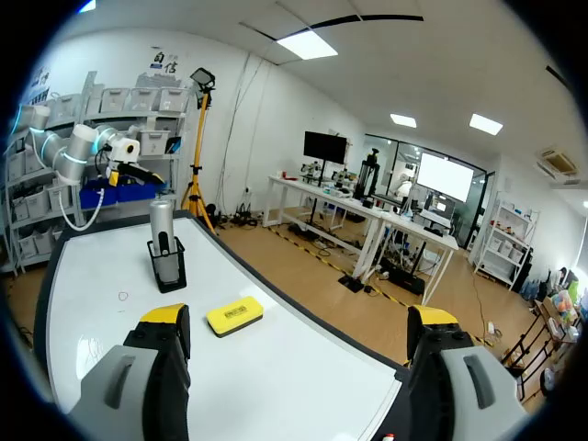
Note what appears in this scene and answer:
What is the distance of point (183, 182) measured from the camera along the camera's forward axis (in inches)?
83.72

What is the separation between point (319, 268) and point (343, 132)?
12.614ft

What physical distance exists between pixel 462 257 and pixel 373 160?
303.6 cm

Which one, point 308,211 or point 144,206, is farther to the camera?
point 308,211

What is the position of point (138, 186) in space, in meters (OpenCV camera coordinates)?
(-1.504, -0.363, 1.327)

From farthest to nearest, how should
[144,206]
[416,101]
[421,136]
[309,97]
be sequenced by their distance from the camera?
[421,136]
[309,97]
[416,101]
[144,206]

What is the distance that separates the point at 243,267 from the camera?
507 millimetres

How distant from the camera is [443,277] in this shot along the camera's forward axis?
2.229 m

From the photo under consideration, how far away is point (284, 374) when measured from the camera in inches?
9.61

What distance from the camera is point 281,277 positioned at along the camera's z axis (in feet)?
5.936

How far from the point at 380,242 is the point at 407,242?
818mm

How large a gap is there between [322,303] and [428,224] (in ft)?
4.361

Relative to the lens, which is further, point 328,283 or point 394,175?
point 394,175

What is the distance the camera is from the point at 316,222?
3431mm

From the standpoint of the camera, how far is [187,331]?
0.073 m

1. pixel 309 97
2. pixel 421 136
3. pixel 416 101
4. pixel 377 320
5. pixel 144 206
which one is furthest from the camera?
pixel 421 136

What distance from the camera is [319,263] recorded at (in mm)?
2174

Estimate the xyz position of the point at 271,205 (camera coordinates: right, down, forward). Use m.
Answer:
(-0.503, -0.360, 3.543)

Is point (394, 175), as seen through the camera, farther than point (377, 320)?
Yes

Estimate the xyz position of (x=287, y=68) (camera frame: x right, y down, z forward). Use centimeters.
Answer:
(-19.9, -267.4, 251.6)

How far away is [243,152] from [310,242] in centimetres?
167.3

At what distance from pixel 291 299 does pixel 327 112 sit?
4.326 meters

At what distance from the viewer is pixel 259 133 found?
2.773 m
